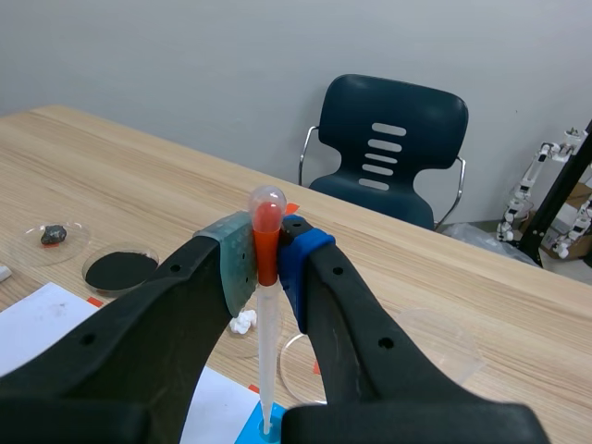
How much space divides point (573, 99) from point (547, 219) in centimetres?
51.7

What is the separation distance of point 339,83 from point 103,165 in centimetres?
73.1

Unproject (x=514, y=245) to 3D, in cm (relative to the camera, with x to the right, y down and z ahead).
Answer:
(102.4, 12.3, 172.2)

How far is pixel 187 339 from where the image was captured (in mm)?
83

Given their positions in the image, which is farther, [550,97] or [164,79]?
[550,97]

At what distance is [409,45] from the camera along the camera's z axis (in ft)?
3.787

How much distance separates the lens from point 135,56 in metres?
1.031

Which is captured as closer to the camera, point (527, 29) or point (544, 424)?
point (544, 424)

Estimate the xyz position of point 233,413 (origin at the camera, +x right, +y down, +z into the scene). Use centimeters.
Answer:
(-6.3, 18.0, 33.3)

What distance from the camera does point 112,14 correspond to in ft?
3.132

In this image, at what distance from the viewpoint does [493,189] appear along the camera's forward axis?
1.668 meters

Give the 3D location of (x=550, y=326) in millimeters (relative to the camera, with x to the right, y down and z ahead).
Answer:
(326, 140, 467)

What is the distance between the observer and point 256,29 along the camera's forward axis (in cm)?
103.1

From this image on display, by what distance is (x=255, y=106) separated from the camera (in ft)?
3.880

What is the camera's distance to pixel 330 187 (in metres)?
1.251

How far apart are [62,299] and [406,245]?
471 mm

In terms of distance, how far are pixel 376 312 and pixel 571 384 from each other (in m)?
0.470

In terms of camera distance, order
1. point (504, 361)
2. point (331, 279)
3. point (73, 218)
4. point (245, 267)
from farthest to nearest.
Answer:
point (73, 218) → point (504, 361) → point (245, 267) → point (331, 279)

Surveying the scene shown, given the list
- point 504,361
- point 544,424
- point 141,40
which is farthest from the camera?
point 141,40

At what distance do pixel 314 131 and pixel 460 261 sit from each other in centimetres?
80.3

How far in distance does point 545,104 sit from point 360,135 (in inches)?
32.09

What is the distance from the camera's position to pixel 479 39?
1182 mm

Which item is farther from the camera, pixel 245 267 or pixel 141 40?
pixel 141 40
